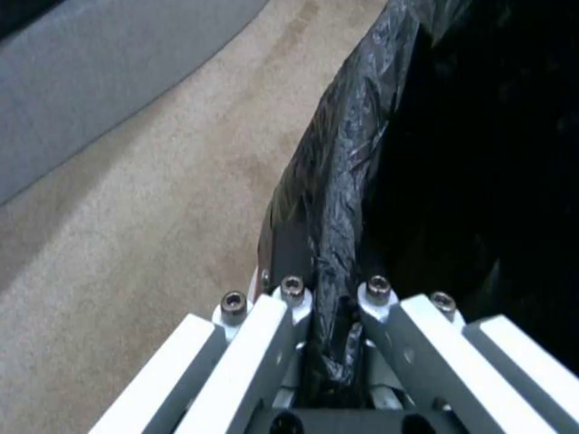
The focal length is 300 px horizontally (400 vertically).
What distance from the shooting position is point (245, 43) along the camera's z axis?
727 mm

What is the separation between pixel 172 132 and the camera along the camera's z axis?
57.2 centimetres

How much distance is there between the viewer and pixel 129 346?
0.40 metres

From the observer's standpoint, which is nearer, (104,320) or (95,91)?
(104,320)

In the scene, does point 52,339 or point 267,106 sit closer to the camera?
point 52,339

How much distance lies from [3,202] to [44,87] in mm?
155

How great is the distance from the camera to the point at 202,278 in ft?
1.51

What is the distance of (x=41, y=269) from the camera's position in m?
0.42

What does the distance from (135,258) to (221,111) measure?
287mm

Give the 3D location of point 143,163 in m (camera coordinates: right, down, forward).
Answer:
(-0.265, -0.073, 0.530)

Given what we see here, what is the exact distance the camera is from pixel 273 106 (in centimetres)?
64.8

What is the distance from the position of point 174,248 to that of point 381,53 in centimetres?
42.8

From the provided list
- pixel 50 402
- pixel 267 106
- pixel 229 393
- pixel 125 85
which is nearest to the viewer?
pixel 229 393

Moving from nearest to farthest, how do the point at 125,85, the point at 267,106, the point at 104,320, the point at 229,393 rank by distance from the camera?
1. the point at 229,393
2. the point at 104,320
3. the point at 125,85
4. the point at 267,106

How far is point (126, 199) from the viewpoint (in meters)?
0.49

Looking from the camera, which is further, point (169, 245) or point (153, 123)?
point (153, 123)

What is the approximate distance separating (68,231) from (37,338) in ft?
0.41

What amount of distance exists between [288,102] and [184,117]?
226 mm

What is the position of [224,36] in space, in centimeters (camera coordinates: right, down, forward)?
(-15.2, -31.8, 68.7)

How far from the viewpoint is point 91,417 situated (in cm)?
36.0

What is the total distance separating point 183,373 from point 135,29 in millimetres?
552

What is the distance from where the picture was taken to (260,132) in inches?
24.05

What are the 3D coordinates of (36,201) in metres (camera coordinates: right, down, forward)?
(-0.405, -0.019, 0.465)
